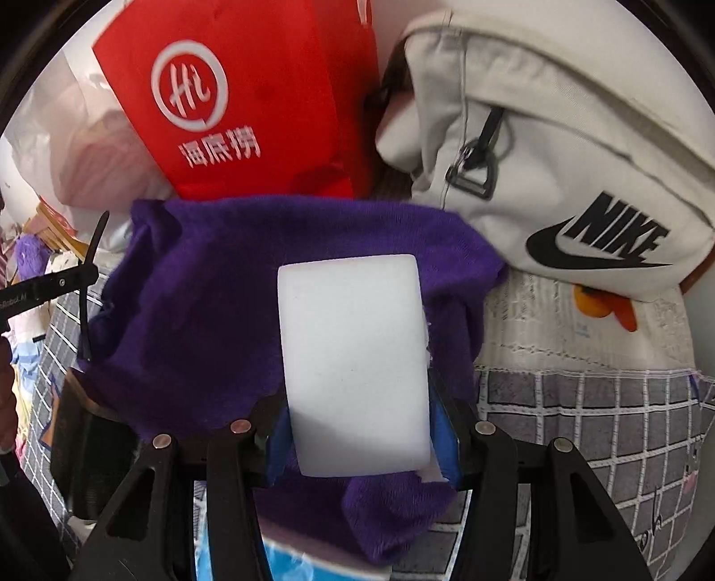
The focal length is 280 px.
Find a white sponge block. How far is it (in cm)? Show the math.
Position in the image: (353, 330)
Opposite edges: (285, 374), (428, 360)
Apparent size = sqrt((428 - 285)^2 + (374 - 360)^2) = 144 px
Physical size ≈ 5.5 cm
Distance from the camera = focal length * physical size / apparent size = 280 * 5.5 / 144 = 10.7 cm
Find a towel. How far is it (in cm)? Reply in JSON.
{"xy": [184, 334], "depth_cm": 19.8}
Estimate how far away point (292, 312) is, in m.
0.104
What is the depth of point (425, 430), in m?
0.096
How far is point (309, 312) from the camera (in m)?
0.104
